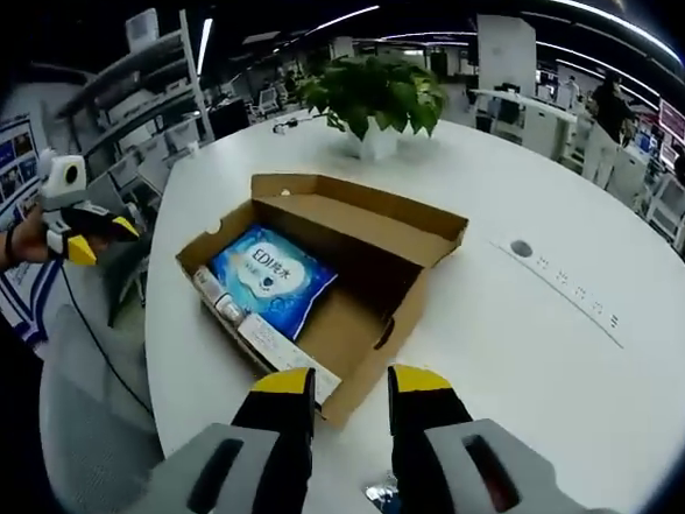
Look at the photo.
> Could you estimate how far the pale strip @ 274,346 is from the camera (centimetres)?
20.5 cm
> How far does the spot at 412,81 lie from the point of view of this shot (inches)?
17.7 in
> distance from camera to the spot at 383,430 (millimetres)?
190 mm
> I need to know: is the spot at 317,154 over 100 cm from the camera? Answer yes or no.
no
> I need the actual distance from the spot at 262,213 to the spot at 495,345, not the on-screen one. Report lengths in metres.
0.372 m
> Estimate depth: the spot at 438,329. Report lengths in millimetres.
261 mm
